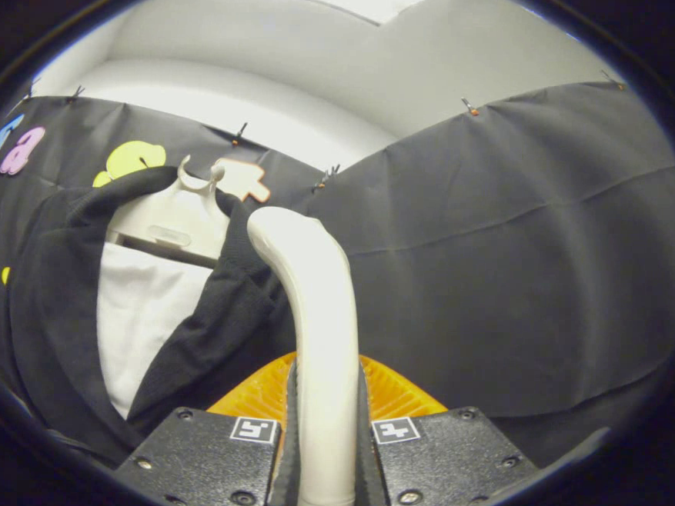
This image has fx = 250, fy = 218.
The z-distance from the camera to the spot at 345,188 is 28.4 inches.
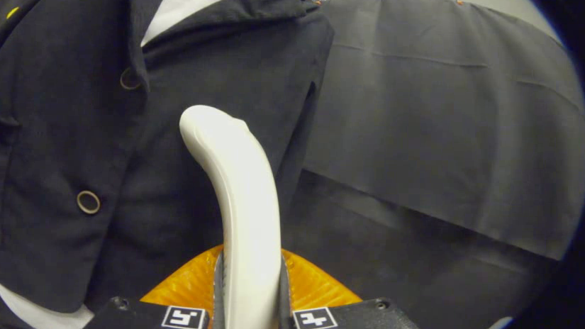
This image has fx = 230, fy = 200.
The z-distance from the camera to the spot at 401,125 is 15.9 inches.
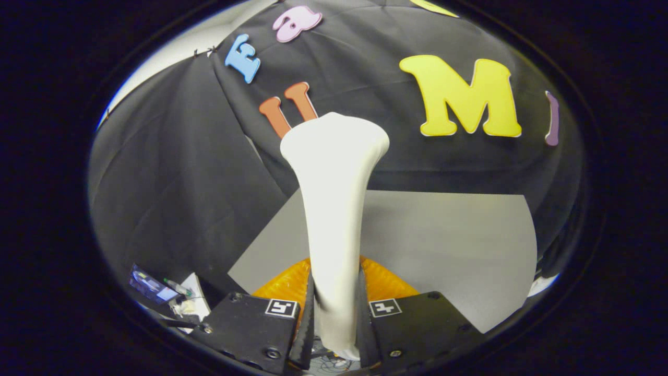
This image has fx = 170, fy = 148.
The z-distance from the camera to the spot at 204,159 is 23.7 inches.
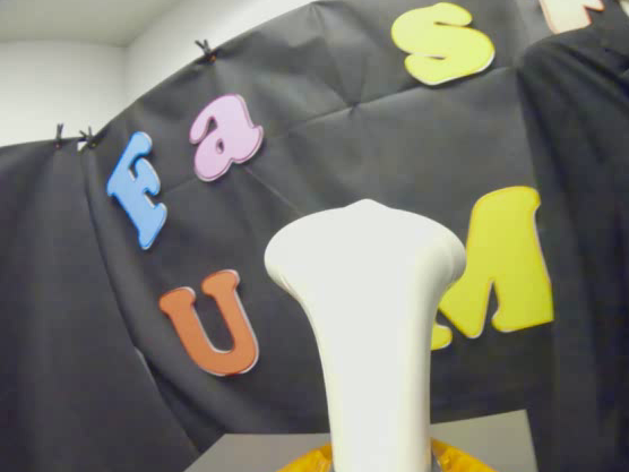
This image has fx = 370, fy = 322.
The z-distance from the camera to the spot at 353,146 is 29.1 inches.
